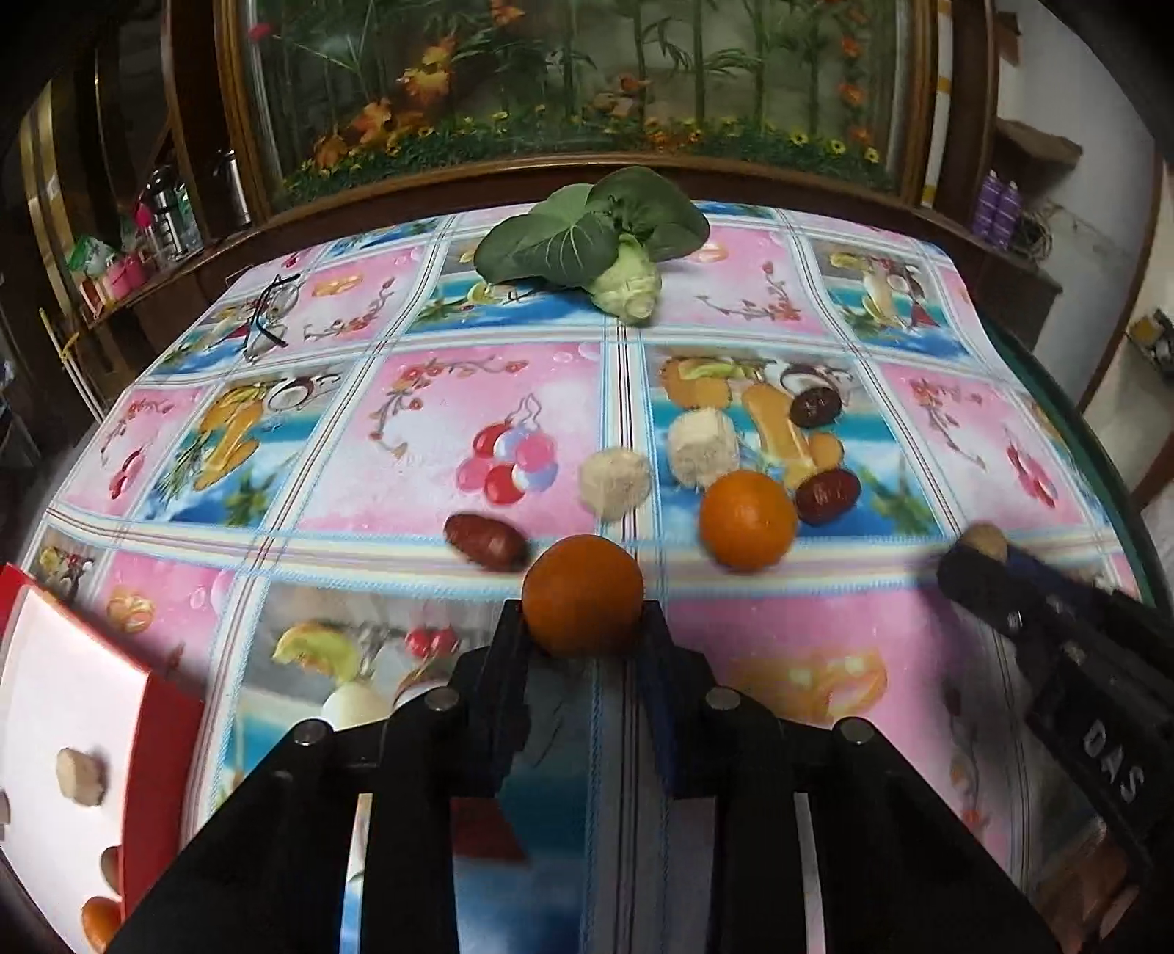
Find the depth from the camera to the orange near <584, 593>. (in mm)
100 millimeters
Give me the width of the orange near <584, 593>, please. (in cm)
3.0 centimeters
